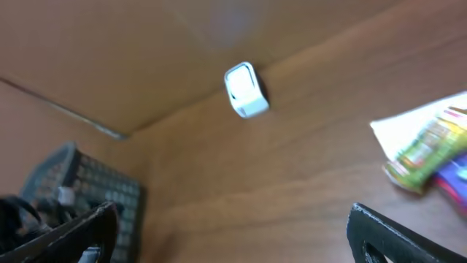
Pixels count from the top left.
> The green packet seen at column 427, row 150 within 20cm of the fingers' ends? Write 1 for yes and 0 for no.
0
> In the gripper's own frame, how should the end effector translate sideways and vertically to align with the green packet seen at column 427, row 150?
right by 28.6cm, then down by 9.8cm
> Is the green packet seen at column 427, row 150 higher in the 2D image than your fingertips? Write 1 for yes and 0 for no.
1
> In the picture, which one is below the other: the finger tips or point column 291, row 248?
point column 291, row 248
